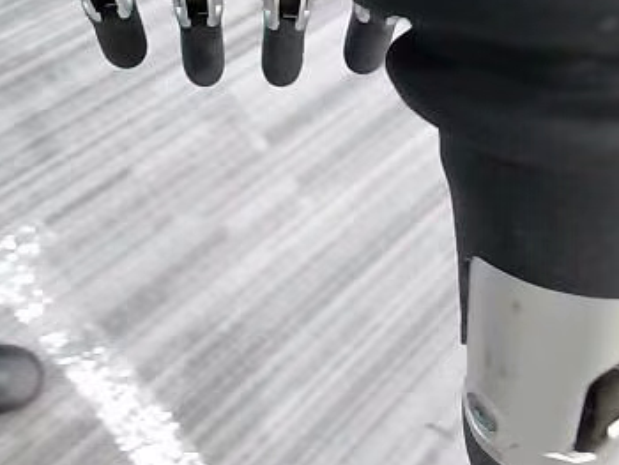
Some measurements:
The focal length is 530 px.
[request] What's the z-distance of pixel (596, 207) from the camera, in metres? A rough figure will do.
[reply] 0.07 m
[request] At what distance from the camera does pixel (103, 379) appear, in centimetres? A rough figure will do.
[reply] 52 cm
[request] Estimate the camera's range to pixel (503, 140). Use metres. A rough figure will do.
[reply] 0.06 m
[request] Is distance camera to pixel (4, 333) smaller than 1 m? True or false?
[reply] true
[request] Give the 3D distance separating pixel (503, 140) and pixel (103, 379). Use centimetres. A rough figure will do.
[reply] 54 cm
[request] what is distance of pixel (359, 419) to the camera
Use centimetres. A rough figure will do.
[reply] 64 cm
